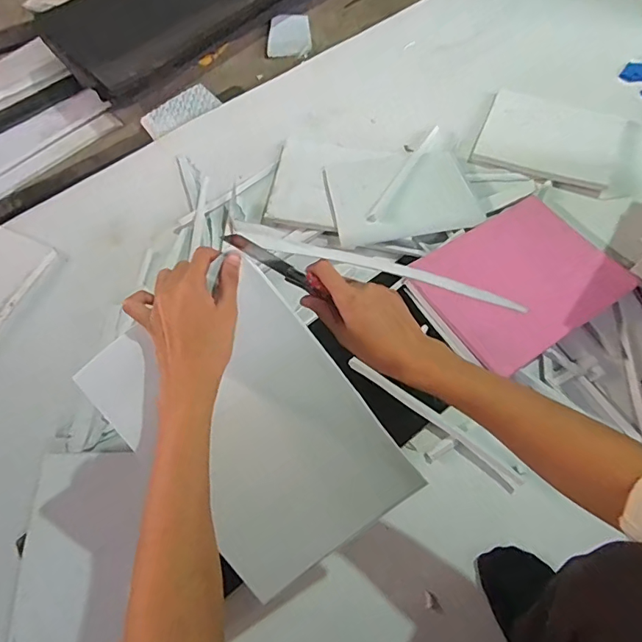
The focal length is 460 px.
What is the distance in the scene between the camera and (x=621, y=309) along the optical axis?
0.673m

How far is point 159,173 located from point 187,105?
24.0 centimetres

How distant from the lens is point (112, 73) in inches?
41.45

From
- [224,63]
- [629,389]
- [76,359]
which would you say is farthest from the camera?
[224,63]

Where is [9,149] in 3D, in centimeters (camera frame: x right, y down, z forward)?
(-66.7, -36.7, 98.9)

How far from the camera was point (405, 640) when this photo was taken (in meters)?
0.542

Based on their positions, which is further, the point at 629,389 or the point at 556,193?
the point at 556,193

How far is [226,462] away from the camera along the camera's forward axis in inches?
16.25

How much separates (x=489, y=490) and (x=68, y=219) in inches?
31.93

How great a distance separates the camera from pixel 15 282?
0.772 meters

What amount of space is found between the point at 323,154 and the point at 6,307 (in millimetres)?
597

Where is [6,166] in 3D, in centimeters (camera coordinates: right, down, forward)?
(-65.6, -32.3, 96.5)

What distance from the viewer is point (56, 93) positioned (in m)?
1.062

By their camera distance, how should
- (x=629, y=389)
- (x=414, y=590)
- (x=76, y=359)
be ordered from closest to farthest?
(x=414, y=590) → (x=629, y=389) → (x=76, y=359)

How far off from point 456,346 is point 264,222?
373 mm

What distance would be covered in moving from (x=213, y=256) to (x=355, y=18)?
106.7 centimetres

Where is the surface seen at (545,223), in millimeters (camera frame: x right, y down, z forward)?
(355, -154, 731)

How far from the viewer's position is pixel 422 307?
69.6 centimetres

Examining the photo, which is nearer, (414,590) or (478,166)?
(414,590)

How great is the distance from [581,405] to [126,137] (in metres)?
1.016

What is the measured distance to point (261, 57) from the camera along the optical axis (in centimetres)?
111.5

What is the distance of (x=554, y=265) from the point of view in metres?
0.705

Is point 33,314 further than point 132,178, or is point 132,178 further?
point 132,178
